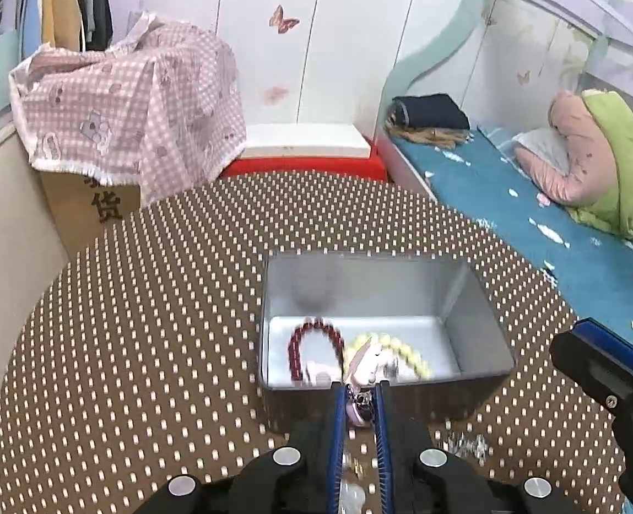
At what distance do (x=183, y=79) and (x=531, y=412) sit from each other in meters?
1.01

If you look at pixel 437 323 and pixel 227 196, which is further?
pixel 227 196

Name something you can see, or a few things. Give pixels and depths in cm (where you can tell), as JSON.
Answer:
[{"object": "polka-dot bench", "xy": [140, 378], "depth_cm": 21.5}, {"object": "metal tin", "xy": [477, 373]}]

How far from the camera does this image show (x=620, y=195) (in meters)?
0.92

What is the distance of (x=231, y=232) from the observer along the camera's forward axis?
0.35m

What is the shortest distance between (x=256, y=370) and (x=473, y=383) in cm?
14.6

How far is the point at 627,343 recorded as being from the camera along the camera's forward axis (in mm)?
93

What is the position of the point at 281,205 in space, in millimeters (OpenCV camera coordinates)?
(-40, -60, 389)

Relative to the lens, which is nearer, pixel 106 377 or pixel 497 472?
pixel 497 472

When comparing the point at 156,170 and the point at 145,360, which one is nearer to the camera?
the point at 145,360

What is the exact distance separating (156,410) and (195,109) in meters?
0.94

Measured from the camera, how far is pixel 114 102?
2.142ft

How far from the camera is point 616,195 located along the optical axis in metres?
0.93

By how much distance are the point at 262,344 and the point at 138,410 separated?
4.70 inches

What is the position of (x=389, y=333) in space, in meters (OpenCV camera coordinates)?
(0.057, 0.060, 0.258)

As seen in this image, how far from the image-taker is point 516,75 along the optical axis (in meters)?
1.39

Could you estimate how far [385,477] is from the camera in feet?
0.22

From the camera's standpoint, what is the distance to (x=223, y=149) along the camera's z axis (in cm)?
121.3
